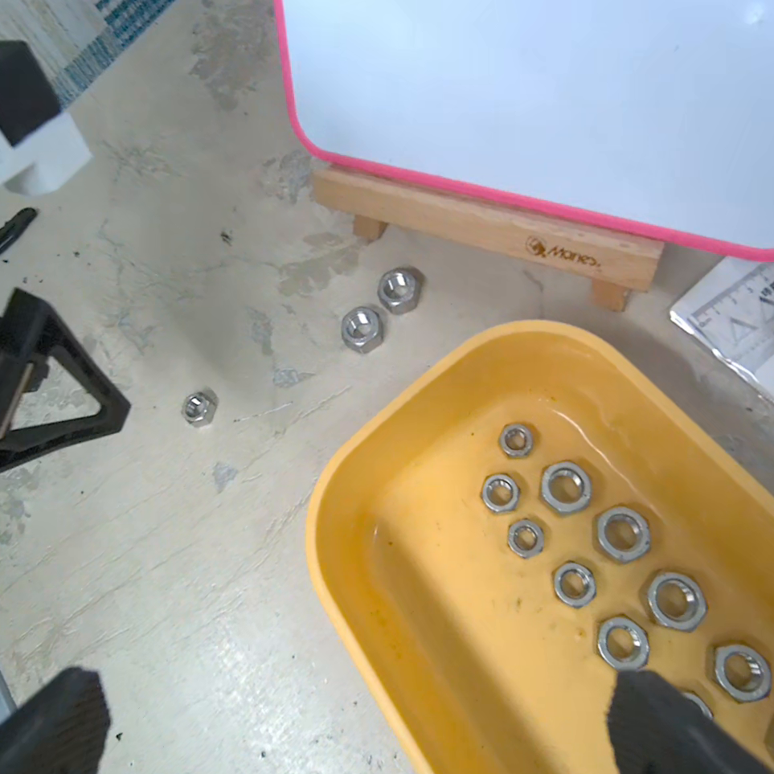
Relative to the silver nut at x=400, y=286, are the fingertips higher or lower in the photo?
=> lower
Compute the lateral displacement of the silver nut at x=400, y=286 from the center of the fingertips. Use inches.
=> 1.0 in to the right
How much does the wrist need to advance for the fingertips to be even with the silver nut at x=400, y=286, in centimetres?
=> 28.8 cm
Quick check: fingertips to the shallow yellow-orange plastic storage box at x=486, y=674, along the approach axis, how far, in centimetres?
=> 12.2 cm
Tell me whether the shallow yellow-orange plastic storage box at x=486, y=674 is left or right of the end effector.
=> right
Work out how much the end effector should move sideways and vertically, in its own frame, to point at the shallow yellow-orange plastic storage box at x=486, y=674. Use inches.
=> 2.5 in to the right and 5.8 in down
